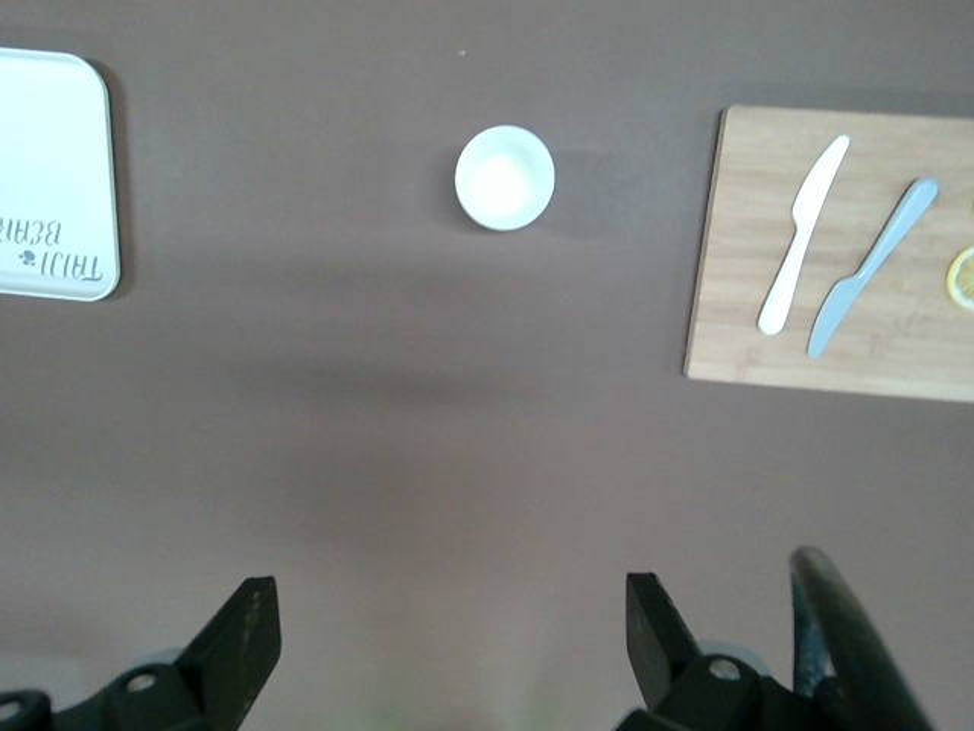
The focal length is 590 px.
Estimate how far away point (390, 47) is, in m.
0.509
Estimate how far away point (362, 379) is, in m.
0.584
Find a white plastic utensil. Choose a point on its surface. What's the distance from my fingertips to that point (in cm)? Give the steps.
Where the fingertips would meet: pixel (452, 582), depth ≈ 16.4 cm
White plastic utensil: pixel (813, 191), depth ≈ 50.3 cm
Forward = object depth − fingertip depth = 50.3 − 16.4 = 33.9 cm
Right of the fingertips ≈ 28.9 cm
Down from the fingertips ≈ -21.2 cm
Straight-line distance = √(forward² + right² + down²) = √(33.9² + 28.9² + (-21.2)²) = 49.3 cm
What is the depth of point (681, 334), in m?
0.552
